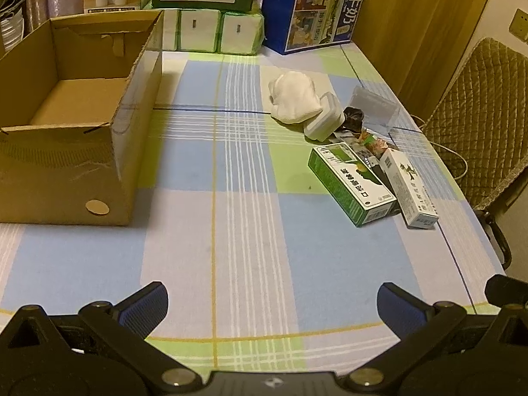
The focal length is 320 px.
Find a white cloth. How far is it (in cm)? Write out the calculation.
Pixel: (292, 91)
Edge pixels: (272, 104), (315, 89)
Span in the image = sqrt((315 - 272)^2 + (104 - 89)^2) = 46 px
Physical span ≈ 7.1 cm
Depth = focal length * physical span / span in the image = 320 * 7.1 / 46 = 49.4 cm
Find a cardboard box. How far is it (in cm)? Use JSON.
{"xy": [44, 142], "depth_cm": 21.5}
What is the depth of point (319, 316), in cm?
29.3
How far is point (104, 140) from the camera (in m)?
0.229
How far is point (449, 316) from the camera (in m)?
0.081
